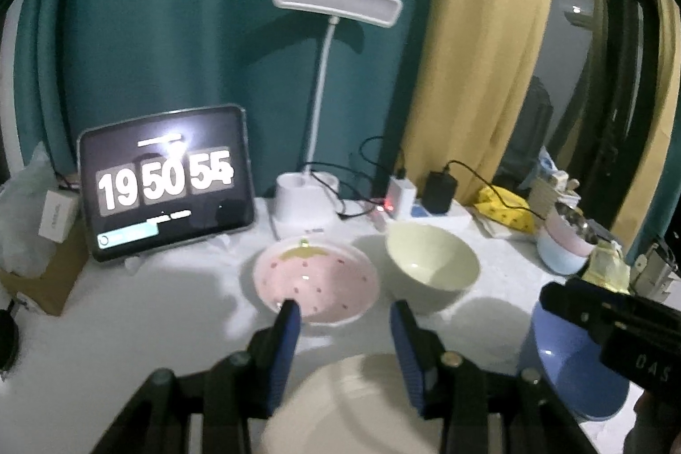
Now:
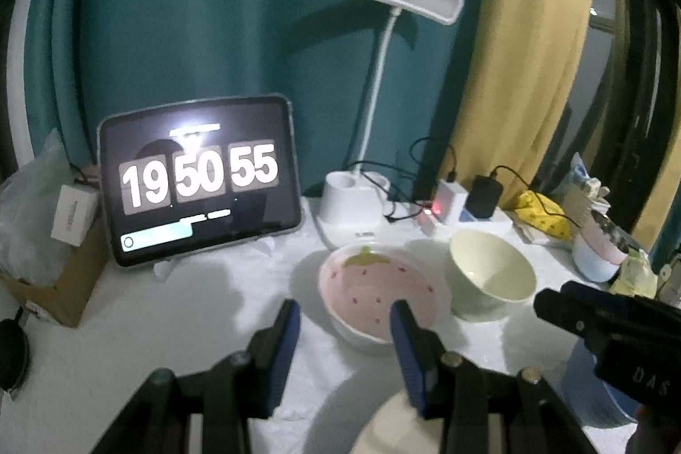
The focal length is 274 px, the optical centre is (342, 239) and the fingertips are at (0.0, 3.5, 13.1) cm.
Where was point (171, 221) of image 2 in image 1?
[139, 221]
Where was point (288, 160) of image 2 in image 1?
[242, 164]
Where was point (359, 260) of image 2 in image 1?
[299, 253]
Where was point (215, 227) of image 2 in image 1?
[178, 226]
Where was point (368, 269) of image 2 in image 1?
[309, 261]
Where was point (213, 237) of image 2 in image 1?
[176, 235]
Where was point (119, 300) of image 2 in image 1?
[97, 292]
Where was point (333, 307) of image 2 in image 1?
[274, 296]
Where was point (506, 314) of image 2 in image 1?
[444, 304]
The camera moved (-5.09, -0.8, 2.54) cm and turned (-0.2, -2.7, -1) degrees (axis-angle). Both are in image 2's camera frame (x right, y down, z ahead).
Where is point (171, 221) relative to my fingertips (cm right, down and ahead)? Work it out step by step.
Match in image 1: (139, 221)
Lens distortion: too large to triangulate
Depth by eye ≈ 26.1 cm
Right of the camera ≈ -19.1 cm
Down from the camera ≈ -2.0 cm
From the fingertips = (right, down, depth) − fingertips = (-19.1, -2.0, 26.1) − (0.0, 3.5, 13.1) = (-19.1, -5.5, 13.0) cm
Between the fingers? no
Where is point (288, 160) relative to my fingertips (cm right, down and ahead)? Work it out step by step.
Match in image 1: (242, 164)
Lens distortion: too large to triangulate
Depth by eye ≈ 32.7 cm
Right of the camera ≈ -6.8 cm
Down from the camera ≈ -10.0 cm
From the fingertips = (right, down, depth) − fingertips = (-6.8, -10.0, 32.7) − (0.0, 3.5, 13.1) = (-6.8, -13.5, 19.6) cm
Between the fingers? no
